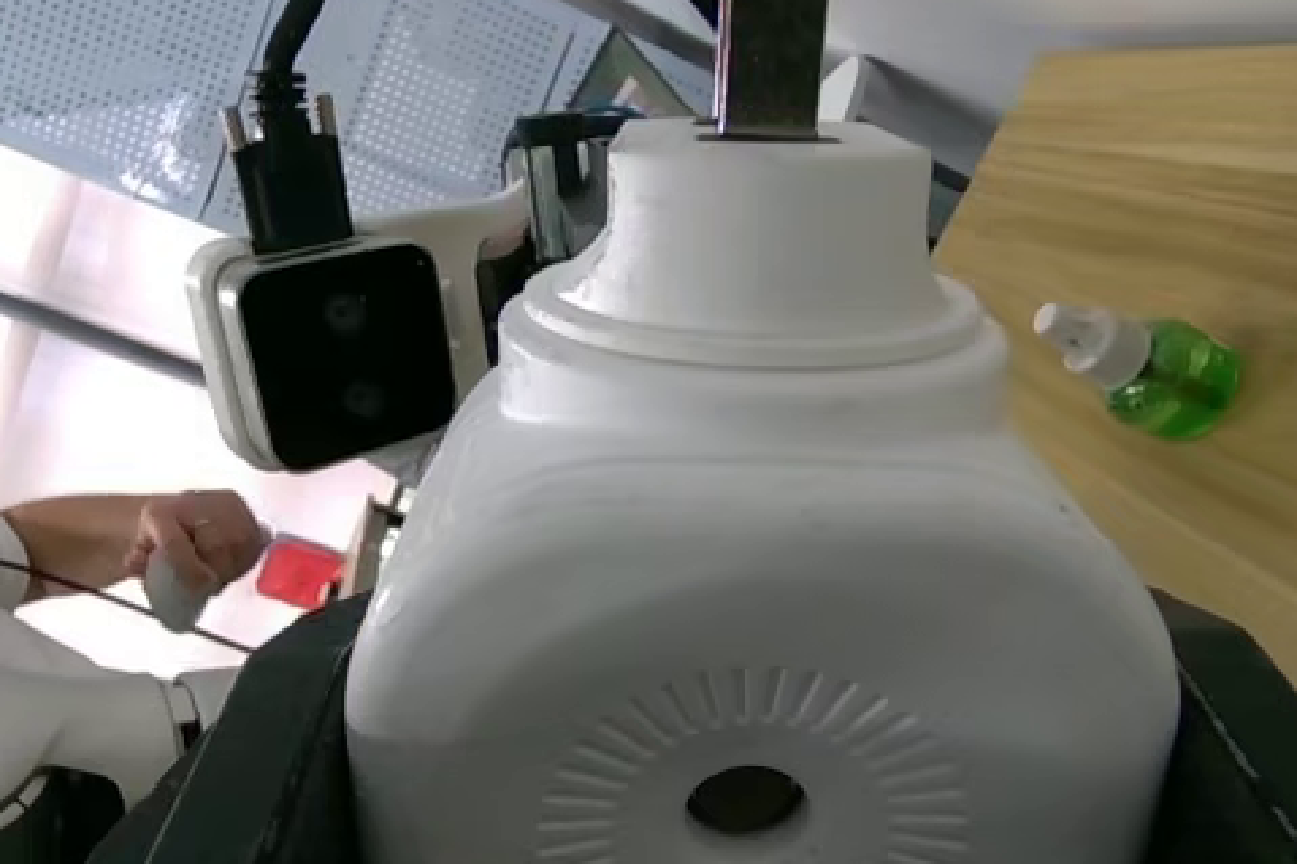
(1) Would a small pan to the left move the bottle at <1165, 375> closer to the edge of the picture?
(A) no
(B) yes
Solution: (B)
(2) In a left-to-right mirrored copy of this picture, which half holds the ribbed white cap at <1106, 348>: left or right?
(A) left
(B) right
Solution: (A)
